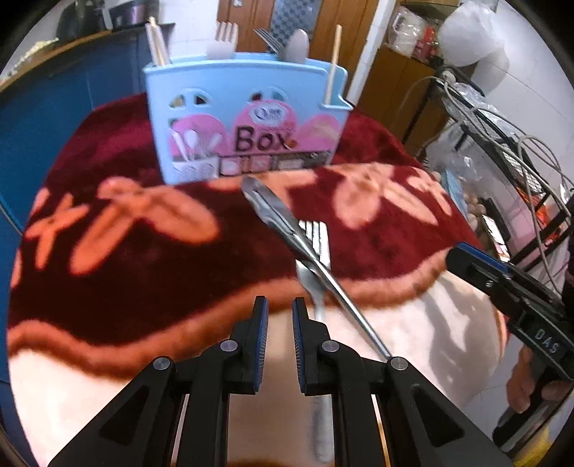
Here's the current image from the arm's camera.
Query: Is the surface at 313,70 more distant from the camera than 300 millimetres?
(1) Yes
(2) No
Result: 2
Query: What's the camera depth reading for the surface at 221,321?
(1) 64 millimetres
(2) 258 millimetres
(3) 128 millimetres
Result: 3
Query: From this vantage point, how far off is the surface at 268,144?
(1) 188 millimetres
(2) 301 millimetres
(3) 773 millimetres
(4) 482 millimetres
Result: 1
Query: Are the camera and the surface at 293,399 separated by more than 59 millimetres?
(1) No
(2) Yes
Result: 2
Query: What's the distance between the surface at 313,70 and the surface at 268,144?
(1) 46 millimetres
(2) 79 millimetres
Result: 2
